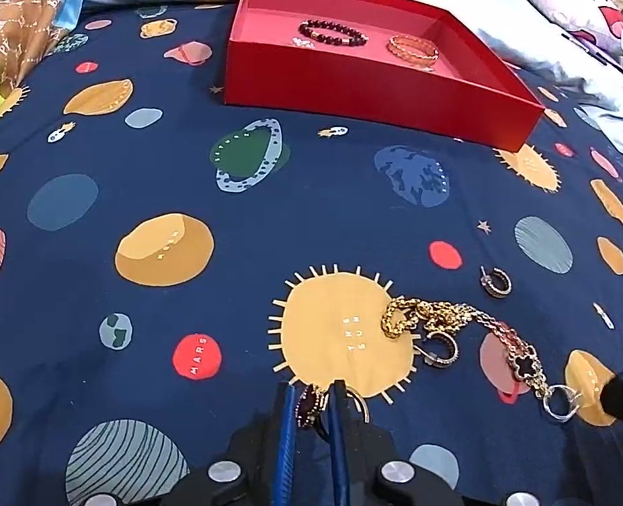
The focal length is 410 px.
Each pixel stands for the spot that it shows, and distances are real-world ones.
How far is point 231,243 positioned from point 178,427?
0.290 ft

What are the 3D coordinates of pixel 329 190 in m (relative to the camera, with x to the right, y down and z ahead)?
(0.010, -0.035, 0.225)

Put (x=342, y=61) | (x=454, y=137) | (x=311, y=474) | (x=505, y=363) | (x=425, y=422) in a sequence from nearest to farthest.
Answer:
(x=311, y=474)
(x=425, y=422)
(x=505, y=363)
(x=342, y=61)
(x=454, y=137)

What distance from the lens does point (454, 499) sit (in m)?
0.064

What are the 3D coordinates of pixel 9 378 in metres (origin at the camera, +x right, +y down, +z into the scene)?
(-0.121, 0.047, 0.124)

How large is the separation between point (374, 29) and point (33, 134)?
0.379 metres

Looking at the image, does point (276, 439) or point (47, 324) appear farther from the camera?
point (47, 324)

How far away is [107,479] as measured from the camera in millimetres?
112

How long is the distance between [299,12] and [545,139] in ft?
0.988

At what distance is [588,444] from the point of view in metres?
0.156

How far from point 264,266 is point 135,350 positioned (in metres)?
0.069

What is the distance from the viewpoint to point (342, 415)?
0.099 m

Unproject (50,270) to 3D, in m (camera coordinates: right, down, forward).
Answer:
(-0.119, 0.006, 0.159)

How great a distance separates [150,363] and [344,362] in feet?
0.257

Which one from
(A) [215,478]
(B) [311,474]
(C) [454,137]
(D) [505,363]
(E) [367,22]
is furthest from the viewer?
(E) [367,22]

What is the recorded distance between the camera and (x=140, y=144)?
0.223m

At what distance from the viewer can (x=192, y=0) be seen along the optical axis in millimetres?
395

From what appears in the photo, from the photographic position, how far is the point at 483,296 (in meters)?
0.201

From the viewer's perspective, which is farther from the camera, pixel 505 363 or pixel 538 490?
pixel 505 363

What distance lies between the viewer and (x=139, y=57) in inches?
11.70

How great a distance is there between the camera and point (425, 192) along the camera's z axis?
23.9 cm

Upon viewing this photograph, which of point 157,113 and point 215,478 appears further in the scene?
point 157,113

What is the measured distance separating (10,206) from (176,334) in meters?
0.127
